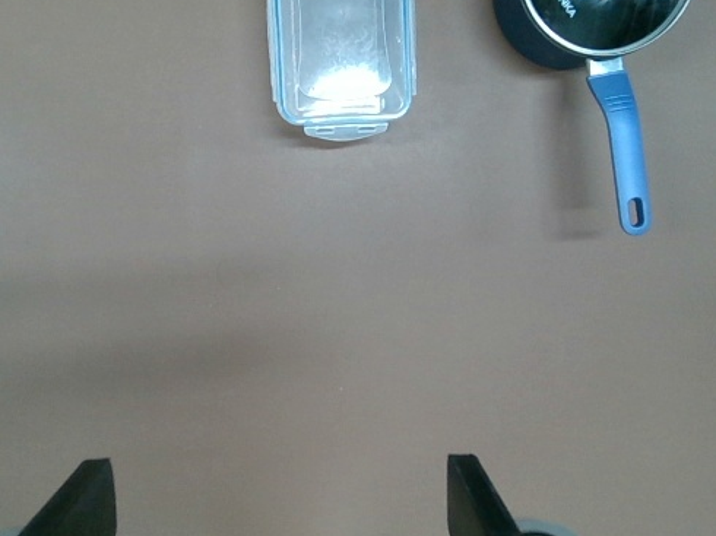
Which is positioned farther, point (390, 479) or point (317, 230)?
point (390, 479)

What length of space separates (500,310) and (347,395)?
0.204 metres

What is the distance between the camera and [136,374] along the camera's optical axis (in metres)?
0.637

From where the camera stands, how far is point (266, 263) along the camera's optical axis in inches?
24.92

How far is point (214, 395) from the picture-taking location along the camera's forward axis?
64.9 cm

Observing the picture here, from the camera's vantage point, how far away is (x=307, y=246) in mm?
635

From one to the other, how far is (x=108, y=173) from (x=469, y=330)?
44.5 cm

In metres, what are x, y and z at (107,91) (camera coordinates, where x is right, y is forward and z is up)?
(-0.270, 0.588, 0.191)

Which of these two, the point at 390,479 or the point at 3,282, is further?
the point at 390,479

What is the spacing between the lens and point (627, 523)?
727 mm

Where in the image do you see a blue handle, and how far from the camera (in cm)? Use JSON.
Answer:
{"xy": [624, 142], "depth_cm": 57.7}

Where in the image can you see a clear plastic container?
(336, 24)

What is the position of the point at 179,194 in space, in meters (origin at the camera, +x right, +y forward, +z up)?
(-0.198, 0.612, 0.081)

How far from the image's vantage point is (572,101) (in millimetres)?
643

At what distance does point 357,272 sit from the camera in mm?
645

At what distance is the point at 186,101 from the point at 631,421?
64.3 cm

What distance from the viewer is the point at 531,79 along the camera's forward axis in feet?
2.083

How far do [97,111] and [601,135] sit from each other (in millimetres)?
559

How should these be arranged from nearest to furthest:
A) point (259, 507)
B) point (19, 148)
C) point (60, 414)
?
point (19, 148)
point (60, 414)
point (259, 507)
